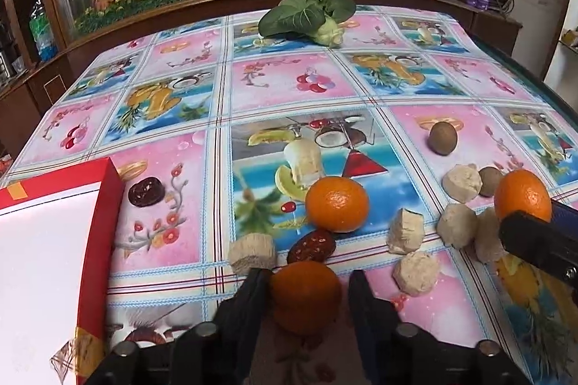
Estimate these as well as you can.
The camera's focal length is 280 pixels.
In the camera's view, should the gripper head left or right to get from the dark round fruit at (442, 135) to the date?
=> Left.
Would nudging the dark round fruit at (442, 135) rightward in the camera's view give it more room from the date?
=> Yes.
